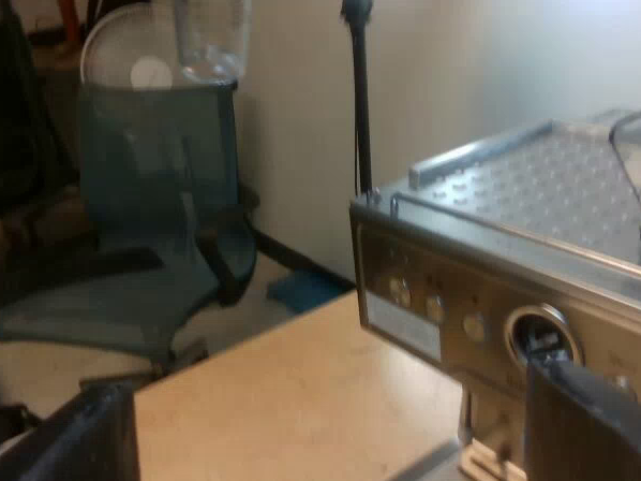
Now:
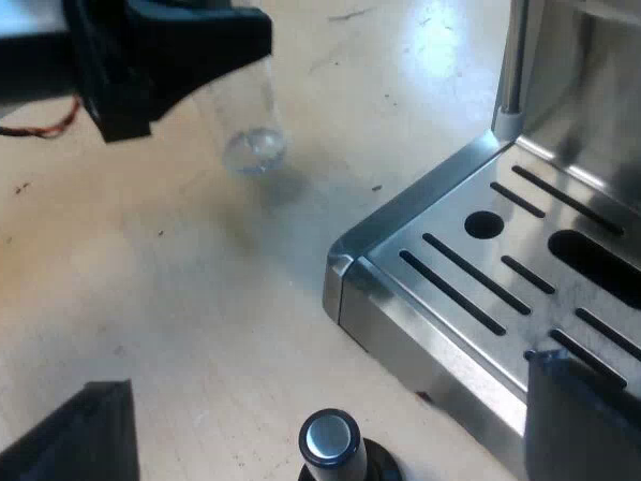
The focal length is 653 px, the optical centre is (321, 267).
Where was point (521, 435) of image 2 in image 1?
out of view
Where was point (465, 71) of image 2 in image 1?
[442, 394]
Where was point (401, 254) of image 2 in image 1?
out of view
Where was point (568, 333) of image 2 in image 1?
out of view
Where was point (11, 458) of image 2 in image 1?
on the gripper
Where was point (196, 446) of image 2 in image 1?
out of view
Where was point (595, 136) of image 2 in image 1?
[515, 444]
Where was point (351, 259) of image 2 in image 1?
out of view
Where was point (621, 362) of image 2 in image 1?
out of view
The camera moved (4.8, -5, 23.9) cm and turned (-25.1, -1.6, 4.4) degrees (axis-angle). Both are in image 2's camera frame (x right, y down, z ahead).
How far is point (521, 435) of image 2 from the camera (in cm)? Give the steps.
Same point in image 1: out of view, so can't triangulate
Depth by eye ≈ 26.4 cm
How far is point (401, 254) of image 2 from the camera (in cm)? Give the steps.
Same point in image 1: out of view, so can't triangulate
Depth by eye ≈ 32.2 cm
